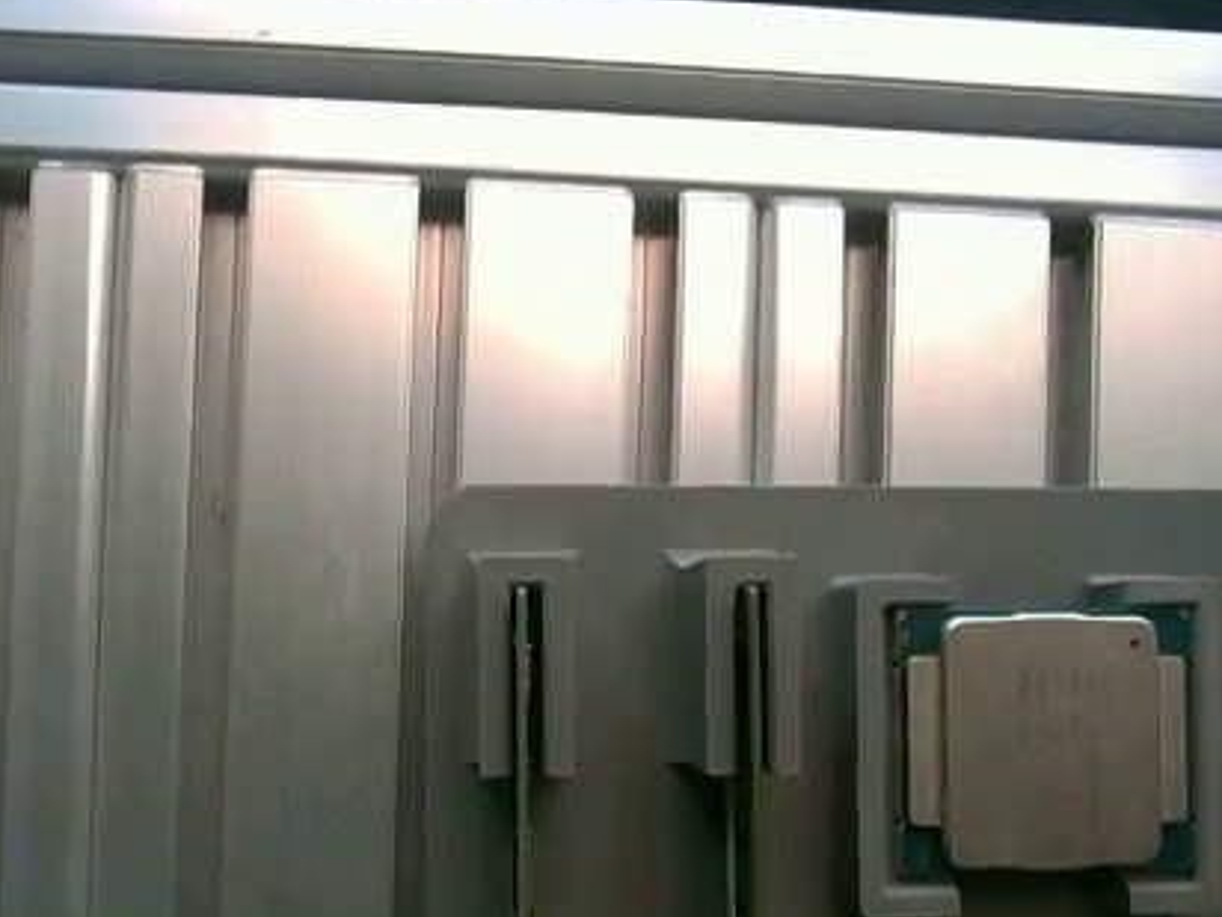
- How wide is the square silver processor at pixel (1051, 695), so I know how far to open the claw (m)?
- 0.038 meters.
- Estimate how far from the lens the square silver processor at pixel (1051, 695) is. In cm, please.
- 19.7 centimeters.
